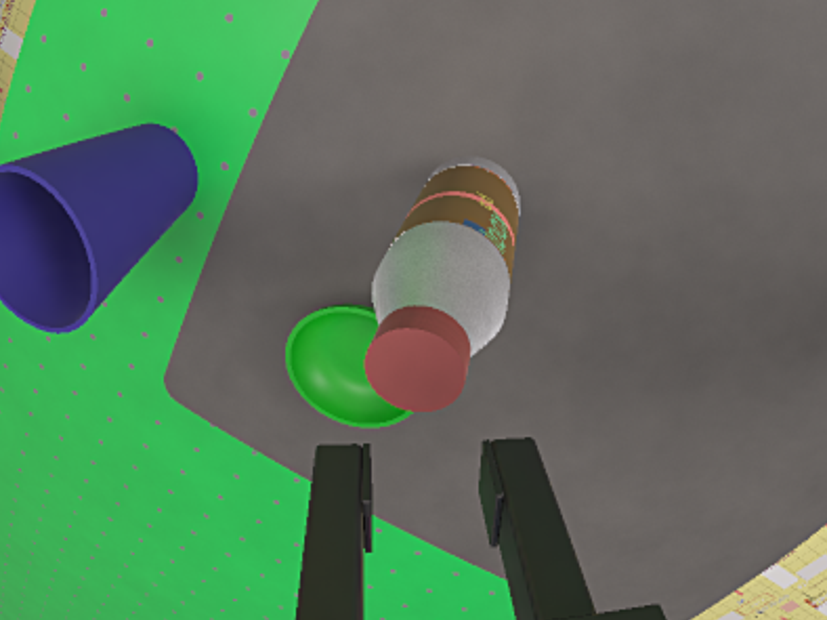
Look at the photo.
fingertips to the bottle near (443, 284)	Right: 1 cm, up: 2 cm, forward: 6 cm.
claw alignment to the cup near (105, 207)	Left: 13 cm, up: 3 cm.
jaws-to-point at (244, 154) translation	Left: 8 cm, up: 4 cm, forward: 20 cm.
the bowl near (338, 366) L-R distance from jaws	Left: 3 cm.
